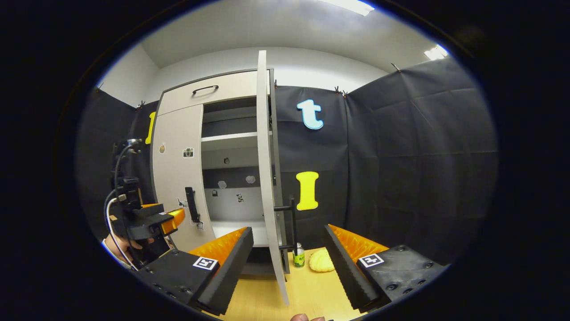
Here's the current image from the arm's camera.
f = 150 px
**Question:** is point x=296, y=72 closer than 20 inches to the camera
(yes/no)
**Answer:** no

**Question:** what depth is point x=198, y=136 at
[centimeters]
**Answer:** 40.9 centimeters

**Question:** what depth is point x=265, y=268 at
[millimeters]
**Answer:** 507 millimeters

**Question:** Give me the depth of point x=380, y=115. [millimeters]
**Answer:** 742 millimeters

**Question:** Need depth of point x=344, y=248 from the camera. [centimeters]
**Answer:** 8.9 centimeters

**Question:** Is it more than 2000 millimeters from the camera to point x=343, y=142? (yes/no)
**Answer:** no

